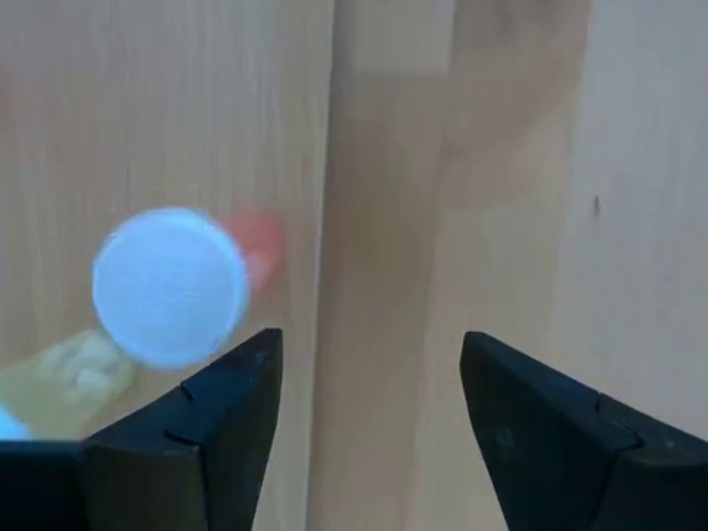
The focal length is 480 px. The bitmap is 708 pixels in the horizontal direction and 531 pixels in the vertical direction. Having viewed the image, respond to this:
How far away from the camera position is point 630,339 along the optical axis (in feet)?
0.59

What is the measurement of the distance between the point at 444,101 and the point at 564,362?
0.10 meters

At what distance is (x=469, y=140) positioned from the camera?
0.561ft

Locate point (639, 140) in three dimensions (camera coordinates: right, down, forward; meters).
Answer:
(0.100, -0.044, 0.172)

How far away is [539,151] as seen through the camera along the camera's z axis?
0.17 meters

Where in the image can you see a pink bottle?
(255, 245)

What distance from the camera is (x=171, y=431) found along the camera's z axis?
0.197ft

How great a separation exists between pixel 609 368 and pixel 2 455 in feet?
0.63

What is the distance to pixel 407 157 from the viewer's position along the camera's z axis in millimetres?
171

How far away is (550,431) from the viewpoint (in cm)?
7.1

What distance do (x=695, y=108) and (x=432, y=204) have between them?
0.10 meters

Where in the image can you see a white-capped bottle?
[168,285]

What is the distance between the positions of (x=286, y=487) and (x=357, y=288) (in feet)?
0.27

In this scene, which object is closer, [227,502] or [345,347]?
[227,502]

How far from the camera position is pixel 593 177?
0.17m

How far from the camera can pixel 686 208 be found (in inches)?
6.86

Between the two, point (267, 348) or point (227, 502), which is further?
point (267, 348)

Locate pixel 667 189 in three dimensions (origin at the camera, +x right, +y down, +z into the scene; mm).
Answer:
(111, -27, 174)
